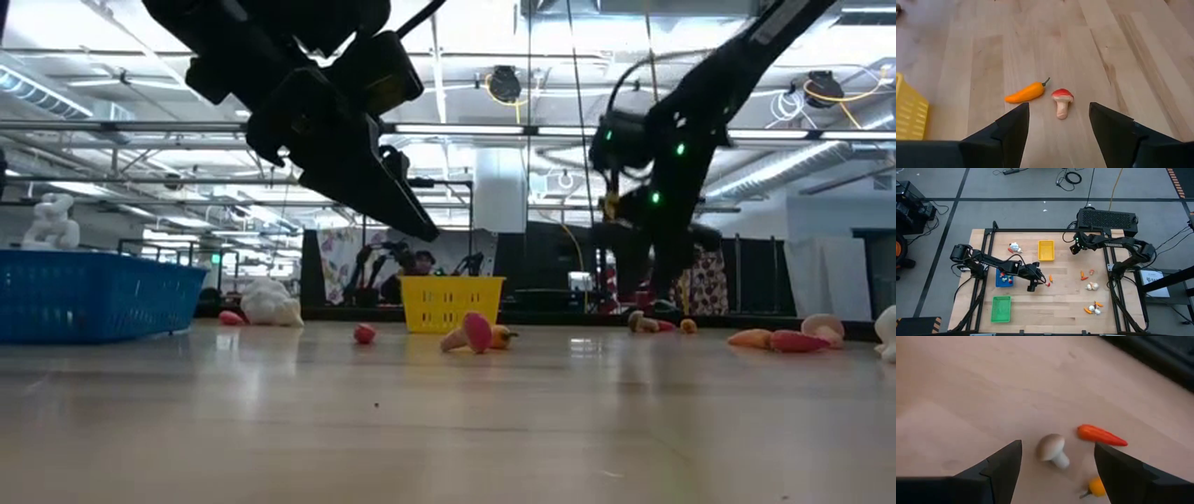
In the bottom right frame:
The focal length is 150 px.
<question>The gripper should point straight at the pale mushroom at [1052, 449]. How far must it move in each in-plane direction in mm?</question>
<answer>4 mm left; 19 mm down</answer>
<question>Determine the axial distance between the fingertips and the pale mushroom at [1052, 449].
1. 28 mm
2. 44 mm
3. 18 mm</question>
<answer>1.</answer>
